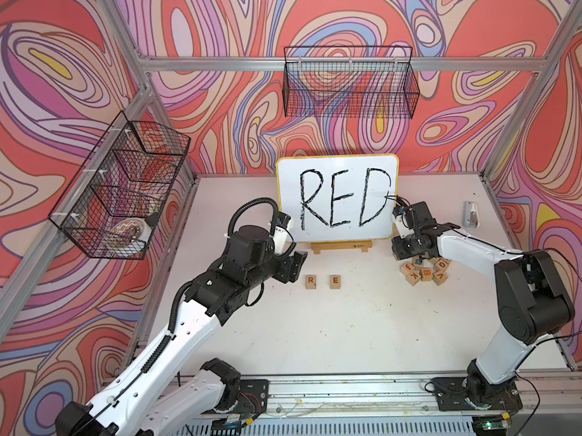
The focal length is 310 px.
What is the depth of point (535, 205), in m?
0.976
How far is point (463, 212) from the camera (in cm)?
109.4
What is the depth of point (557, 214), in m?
0.885
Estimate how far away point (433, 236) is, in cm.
68.5
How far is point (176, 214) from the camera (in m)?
1.157
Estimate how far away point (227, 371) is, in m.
0.668
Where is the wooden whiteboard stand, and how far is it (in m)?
(316, 247), 0.967 m
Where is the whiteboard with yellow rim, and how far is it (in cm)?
(326, 197), 91.4 cm
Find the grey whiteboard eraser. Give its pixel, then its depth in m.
(471, 211), 1.086 m
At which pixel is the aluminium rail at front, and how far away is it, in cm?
(539, 395), 66.7 cm
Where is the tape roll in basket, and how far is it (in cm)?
(137, 227), 72.9 cm
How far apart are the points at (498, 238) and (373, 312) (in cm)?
51.0
